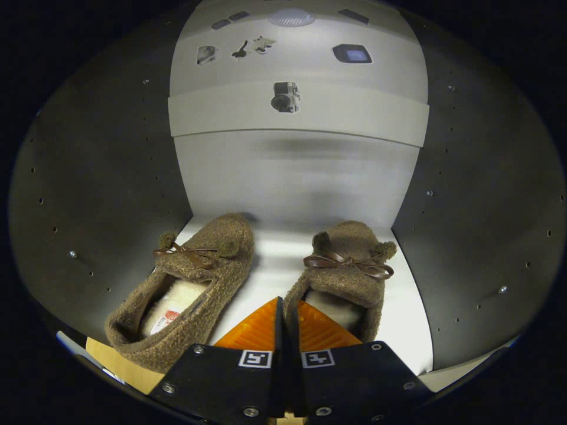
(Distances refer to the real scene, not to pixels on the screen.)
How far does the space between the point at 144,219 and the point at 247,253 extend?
0.461ft

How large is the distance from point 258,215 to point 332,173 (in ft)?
0.431

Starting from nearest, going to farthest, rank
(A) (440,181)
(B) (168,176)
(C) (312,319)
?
(C) (312,319)
(A) (440,181)
(B) (168,176)

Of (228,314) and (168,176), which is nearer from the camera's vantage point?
(228,314)

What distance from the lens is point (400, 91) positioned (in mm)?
153

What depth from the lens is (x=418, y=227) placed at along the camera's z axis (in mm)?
201

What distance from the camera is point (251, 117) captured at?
203mm

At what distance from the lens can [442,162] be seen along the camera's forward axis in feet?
0.492

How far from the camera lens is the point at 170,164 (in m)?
0.237

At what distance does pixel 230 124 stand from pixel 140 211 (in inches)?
6.45

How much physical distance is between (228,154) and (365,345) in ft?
0.847

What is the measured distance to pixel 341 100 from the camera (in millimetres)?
178

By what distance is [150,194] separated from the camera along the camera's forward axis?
20.5 cm

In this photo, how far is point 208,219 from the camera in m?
0.304

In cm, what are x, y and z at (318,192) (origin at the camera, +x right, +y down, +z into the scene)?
(4.6, -3.1, 25.6)

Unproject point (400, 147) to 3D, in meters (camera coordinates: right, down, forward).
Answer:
(0.146, -0.095, 0.198)

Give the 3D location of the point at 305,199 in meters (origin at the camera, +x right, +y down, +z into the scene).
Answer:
(0.030, -0.021, 0.265)

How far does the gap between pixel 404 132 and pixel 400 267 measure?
0.654ft

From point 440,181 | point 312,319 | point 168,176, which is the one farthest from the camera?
point 168,176

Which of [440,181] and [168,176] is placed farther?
[168,176]

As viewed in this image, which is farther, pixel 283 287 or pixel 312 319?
pixel 283 287

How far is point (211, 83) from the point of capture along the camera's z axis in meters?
0.176

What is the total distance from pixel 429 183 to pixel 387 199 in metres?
0.075
